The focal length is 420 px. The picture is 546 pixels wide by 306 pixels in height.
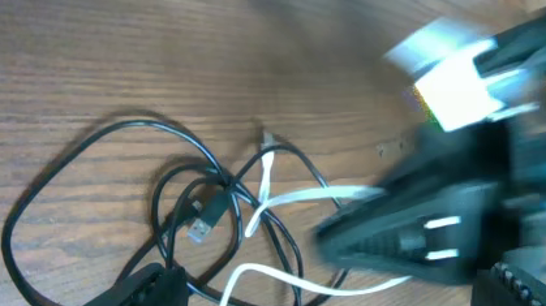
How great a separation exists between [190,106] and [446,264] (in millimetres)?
227

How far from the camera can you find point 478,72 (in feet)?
0.537

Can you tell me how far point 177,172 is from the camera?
33.1 centimetres

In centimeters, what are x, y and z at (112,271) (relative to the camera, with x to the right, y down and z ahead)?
(-10.3, 7.7, 29.6)

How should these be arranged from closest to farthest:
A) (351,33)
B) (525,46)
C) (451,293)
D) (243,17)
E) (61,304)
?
(525,46)
(61,304)
(243,17)
(351,33)
(451,293)

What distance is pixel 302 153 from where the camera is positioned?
1.319ft

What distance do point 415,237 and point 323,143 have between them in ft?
0.727

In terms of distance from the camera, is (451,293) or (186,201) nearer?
(186,201)

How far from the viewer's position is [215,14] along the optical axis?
371 mm

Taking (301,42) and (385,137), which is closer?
(301,42)

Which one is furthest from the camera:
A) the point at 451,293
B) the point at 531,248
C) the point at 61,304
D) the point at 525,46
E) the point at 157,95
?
the point at 451,293

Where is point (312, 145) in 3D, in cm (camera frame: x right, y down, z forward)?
(3.9, -0.8, 41.0)

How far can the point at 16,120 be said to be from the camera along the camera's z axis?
10.99 inches

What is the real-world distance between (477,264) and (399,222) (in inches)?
1.77

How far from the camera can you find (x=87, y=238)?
29.1 centimetres

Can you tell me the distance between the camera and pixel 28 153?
280mm

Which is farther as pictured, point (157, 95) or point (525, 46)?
point (157, 95)

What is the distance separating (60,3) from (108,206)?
0.141m

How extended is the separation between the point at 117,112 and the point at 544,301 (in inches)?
11.58

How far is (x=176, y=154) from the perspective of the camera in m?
0.332

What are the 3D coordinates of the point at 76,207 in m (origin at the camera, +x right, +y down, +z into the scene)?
(-0.123, 0.034, 0.290)

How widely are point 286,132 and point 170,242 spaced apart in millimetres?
142

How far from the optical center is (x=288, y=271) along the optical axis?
14.67 inches
